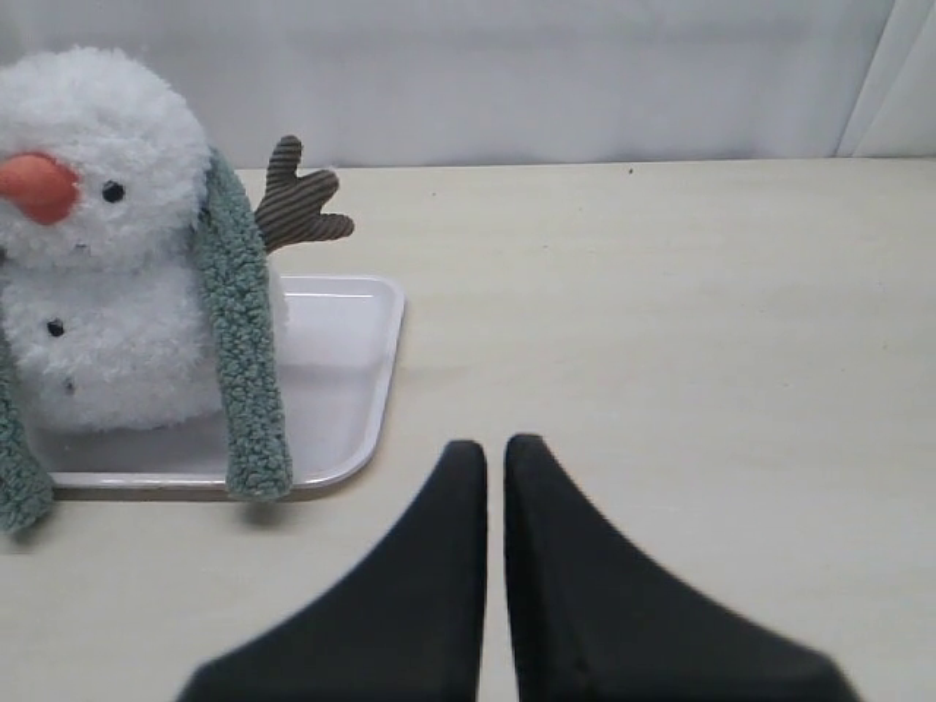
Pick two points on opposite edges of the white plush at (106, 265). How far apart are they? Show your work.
True span ≈ 17.4 cm
Opposite edges: (98, 51), (113, 428)
Apparent span = √((113 − 98)² + (428 − 51)²) = 377 px
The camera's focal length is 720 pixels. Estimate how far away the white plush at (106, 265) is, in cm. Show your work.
Distance = focal length × true span ÷ apparent span = 720 × 17.4 ÷ 377 = 33.2 cm
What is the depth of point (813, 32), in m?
0.64
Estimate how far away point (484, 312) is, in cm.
48.7
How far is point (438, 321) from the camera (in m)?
0.48
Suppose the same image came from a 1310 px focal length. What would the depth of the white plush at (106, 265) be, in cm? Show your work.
Distance = focal length × true span ÷ apparent span = 1310 × 17.4 ÷ 377 = 60.5 cm
